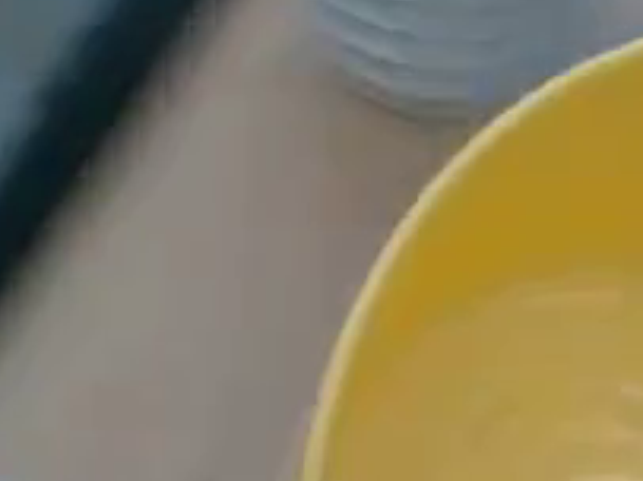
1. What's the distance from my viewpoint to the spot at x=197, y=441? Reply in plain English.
Its depth is about 39.3 centimeters.
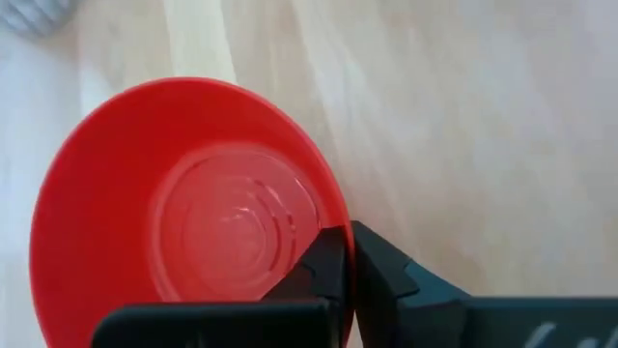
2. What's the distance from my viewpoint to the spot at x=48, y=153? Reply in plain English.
Its depth is about 25.2 centimeters.
